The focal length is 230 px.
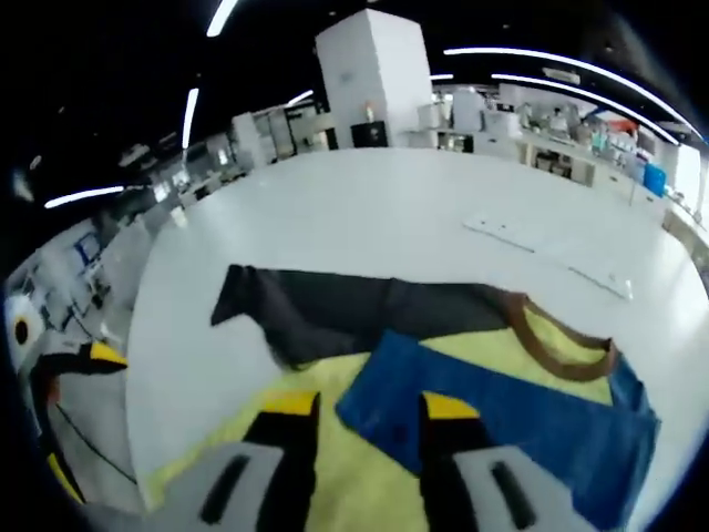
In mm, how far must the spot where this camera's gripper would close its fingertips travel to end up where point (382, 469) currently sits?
70

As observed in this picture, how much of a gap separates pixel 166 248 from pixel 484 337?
88.2 centimetres

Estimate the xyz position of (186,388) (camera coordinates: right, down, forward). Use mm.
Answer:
(-198, 116, 183)

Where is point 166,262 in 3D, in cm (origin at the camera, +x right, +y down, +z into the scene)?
(-55.8, -6.3, 47.8)

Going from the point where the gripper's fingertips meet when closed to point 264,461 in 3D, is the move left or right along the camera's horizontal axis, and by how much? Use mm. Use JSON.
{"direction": "left", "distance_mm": 43}

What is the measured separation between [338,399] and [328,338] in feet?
0.201

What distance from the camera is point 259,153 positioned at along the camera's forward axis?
4.190m

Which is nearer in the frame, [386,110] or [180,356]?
[180,356]

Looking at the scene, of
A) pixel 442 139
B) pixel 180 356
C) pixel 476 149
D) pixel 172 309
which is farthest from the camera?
pixel 442 139

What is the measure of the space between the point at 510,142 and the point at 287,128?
4.868 metres

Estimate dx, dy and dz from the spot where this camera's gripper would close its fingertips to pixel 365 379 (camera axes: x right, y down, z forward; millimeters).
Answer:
(-11, 20, 46)

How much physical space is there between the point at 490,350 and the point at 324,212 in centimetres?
40.5

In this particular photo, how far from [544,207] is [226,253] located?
66.8 centimetres

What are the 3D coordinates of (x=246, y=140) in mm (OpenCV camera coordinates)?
(-2558, -3124, 3846)

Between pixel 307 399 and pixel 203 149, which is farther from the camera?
pixel 203 149

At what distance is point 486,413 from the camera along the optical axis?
134 mm

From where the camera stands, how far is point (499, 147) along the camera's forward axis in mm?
1484

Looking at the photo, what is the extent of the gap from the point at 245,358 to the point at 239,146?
5381 millimetres

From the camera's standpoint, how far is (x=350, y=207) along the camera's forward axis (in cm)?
45.6

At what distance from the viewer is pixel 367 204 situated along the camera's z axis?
45.8 cm

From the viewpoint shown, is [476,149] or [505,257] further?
[476,149]

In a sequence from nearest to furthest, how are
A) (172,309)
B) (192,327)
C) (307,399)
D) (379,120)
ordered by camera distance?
(307,399) → (192,327) → (172,309) → (379,120)

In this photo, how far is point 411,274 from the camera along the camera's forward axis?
0.887 feet

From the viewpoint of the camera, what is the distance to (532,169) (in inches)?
23.44

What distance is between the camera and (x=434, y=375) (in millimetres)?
167

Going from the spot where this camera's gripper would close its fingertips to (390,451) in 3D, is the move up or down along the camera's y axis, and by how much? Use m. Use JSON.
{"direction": "down", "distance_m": 0.059}

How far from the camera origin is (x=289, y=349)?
0.674ft
